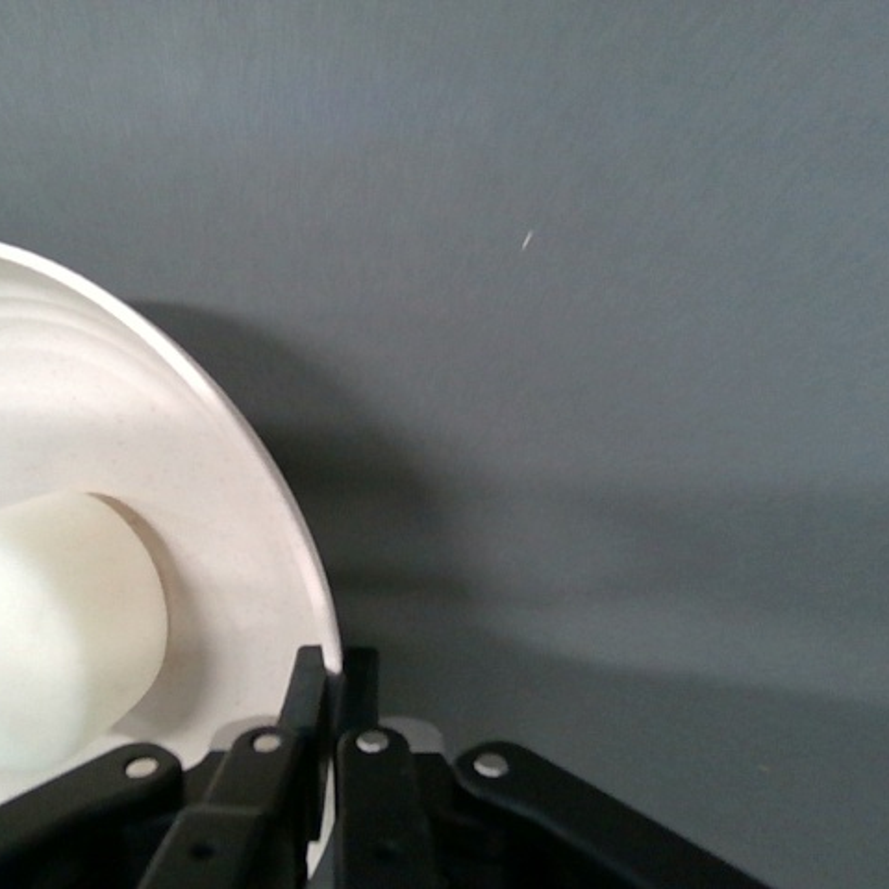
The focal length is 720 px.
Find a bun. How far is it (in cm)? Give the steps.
Location: (52, 628)
Endpoints: (35, 497), (72, 754)
Apparent span = √((72 − 35)² + (754 − 497)²) = 260 px
Real span ≈ 6.0 cm
Depth = focal length × real span / apparent span = 720 × 6.0 / 260 = 16.6 cm
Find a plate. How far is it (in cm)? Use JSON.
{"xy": [143, 406], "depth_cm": 17.6}
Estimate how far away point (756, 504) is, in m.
0.18
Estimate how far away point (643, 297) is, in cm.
17.2
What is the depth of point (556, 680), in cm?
19.8
